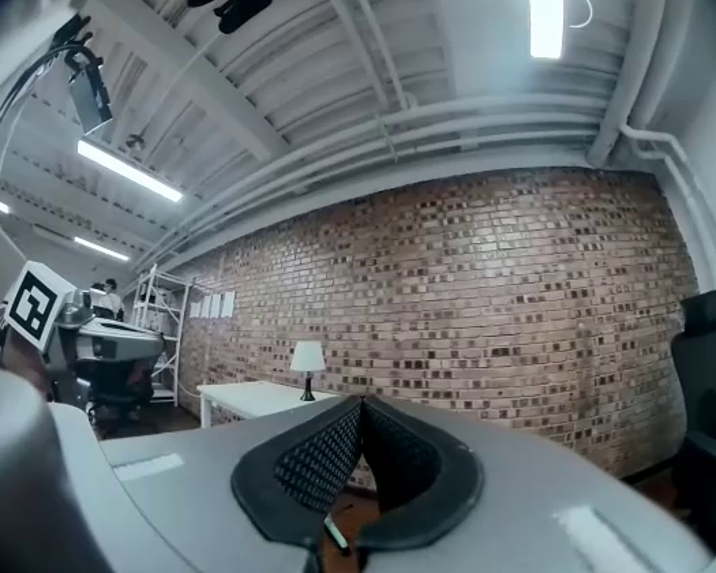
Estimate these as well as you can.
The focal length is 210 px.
measured distance the surface at (368, 269) to the surface at (194, 202):
9.6 ft
farthest of the surface at (368, 269) and the surface at (232, 262):
the surface at (232, 262)
distance from camera to the surface at (194, 202):
8.2 ft
the surface at (232, 262) ↔ the surface at (319, 329) distance:
5.3 ft
the surface at (319, 329) distance from viewpoint:
5.1 ft
measured depth of the surface at (412, 203):
5.0 ft
